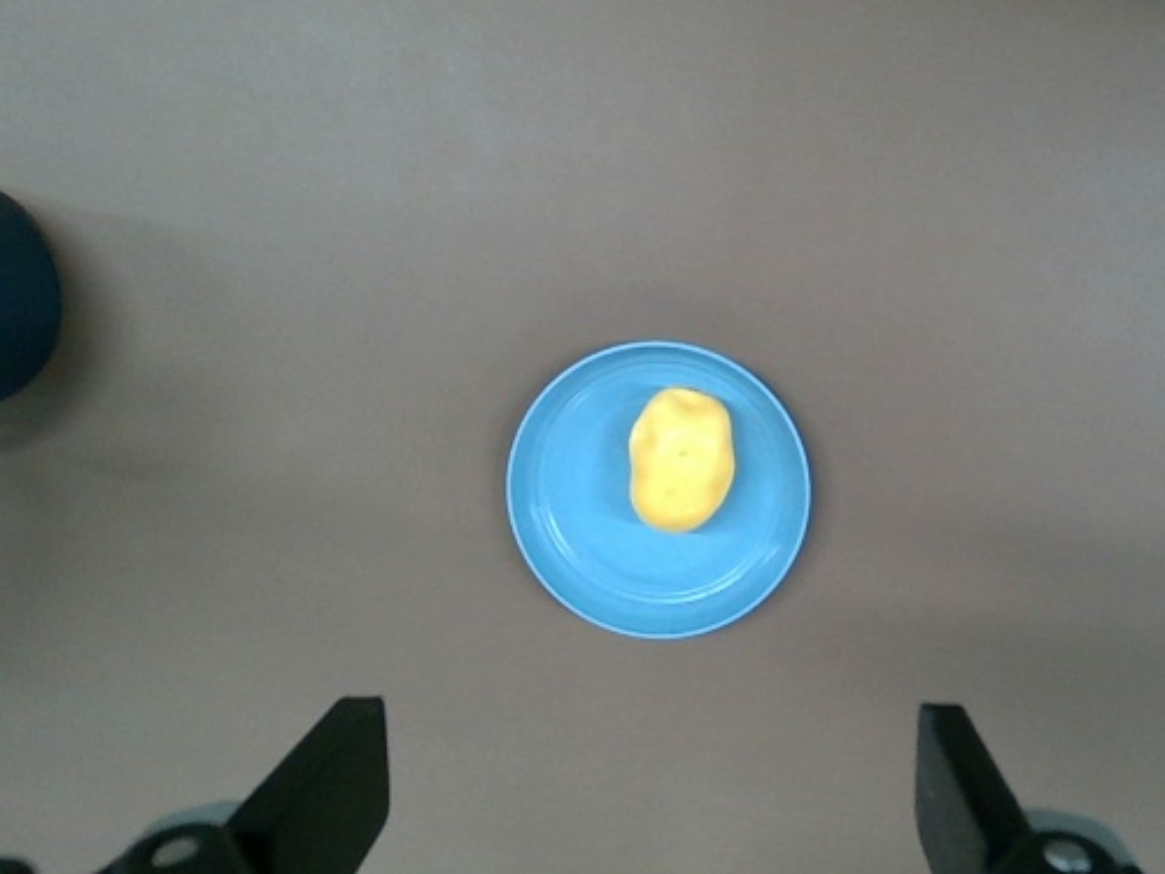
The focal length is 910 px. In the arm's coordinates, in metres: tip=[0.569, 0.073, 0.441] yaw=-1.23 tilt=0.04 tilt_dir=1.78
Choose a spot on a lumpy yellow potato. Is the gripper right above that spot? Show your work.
Lumpy yellow potato: pixel (683, 427)
Spot straight below the gripper: (724, 418)
Error right in the image ≈ -0.025 m
Error up in the image ≈ -0.004 m
Image right, in the arm's axes = (cos(yaw), sin(yaw)) = (cos(-1.23), sin(-1.23)) = (0.334, -0.942)
Image up, in the arm's axes = (-sin(yaw), cos(yaw)) = (0.942, 0.334)
Move = error right * image right + error up * image up = -0.025 * (0.334, -0.942) + (-0.004) * (0.942, 0.334) = (-0.012, 0.022) m
Target = tip + move = (0.569, 0.073) + (-0.012, 0.022) = (0.557, 0.095) m
Distance to move = sqrt((-0.012)^2 + 0.022^2) = 0.025 m
Lined up (within 0.02 m)? 0.025 >= 0.02, so no
